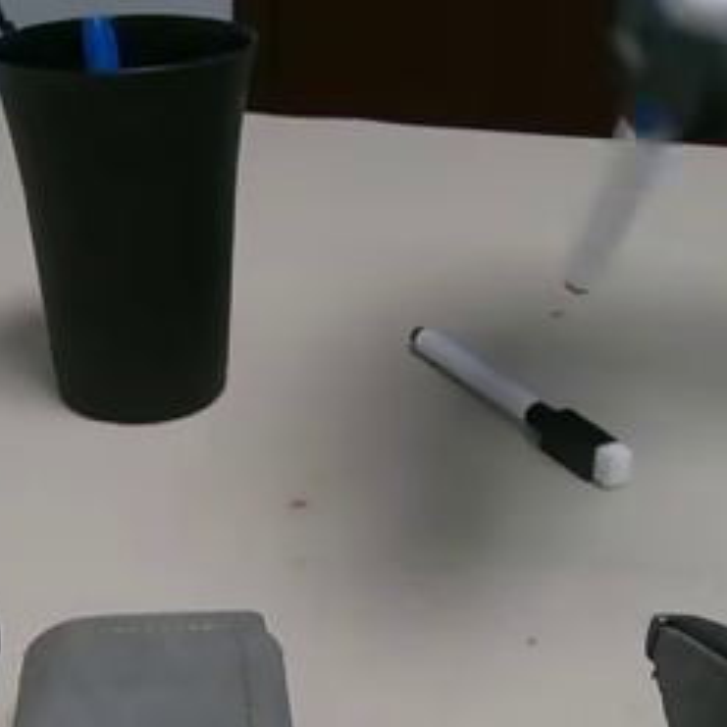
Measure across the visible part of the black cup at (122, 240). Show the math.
Physical size ~ 13.3 cm
Edge pixels: (122, 19), (122, 422)
Size in the image = 422 - 19 = 403 px
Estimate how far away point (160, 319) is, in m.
0.36
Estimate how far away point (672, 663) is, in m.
0.11
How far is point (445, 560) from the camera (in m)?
0.32
